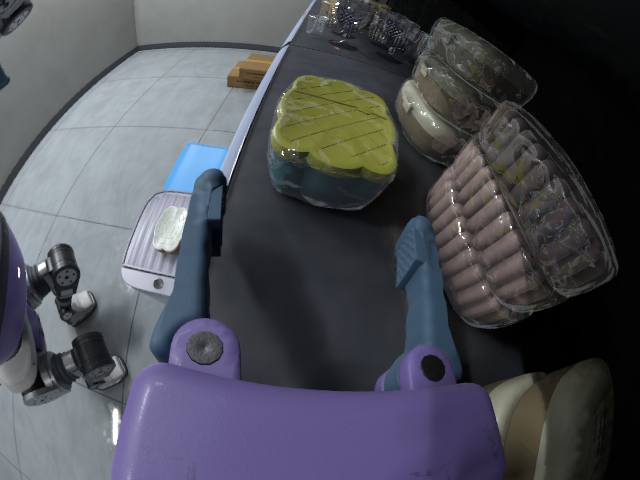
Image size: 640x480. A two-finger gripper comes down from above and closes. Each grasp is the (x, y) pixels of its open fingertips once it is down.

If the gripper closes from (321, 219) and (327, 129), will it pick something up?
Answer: No

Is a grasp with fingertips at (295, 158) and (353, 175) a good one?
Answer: No

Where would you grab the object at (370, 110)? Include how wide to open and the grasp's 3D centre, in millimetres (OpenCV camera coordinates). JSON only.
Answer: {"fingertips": [[262, 149], [384, 186]], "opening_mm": 90, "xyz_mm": [3, -51, 166]}

